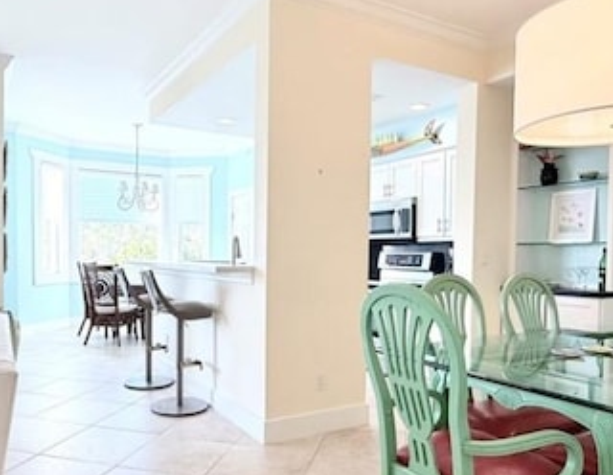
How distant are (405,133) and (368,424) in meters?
3.36

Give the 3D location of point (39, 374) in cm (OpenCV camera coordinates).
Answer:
(-243, 125, 453)

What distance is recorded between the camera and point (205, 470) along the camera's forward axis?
262 cm

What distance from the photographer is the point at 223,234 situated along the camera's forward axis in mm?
8487

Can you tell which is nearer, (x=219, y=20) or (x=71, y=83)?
(x=219, y=20)

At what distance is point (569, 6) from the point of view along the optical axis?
178 cm

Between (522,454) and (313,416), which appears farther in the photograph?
(313,416)

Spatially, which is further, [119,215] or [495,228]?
[119,215]

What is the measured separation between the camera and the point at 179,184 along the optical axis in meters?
8.51

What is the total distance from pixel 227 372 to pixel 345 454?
104 centimetres

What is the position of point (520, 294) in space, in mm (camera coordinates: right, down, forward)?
(1188, 332, 2978)

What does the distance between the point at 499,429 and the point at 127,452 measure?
1.98m

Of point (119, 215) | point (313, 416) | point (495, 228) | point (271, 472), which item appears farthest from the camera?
point (119, 215)

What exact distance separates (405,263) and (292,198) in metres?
2.62

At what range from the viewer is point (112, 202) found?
26.2 ft

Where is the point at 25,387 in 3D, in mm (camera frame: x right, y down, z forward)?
(-2304, 1242, 4087)

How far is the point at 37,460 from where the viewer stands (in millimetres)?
2690

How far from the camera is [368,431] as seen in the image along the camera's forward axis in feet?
10.6

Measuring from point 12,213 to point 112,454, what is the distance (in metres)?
4.90

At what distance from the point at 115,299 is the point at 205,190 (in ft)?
9.98

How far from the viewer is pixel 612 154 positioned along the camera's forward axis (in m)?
3.78

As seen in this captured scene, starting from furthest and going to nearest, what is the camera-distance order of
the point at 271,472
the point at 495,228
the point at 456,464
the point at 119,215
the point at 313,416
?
the point at 119,215, the point at 495,228, the point at 313,416, the point at 271,472, the point at 456,464

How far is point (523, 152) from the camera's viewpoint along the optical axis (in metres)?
4.25
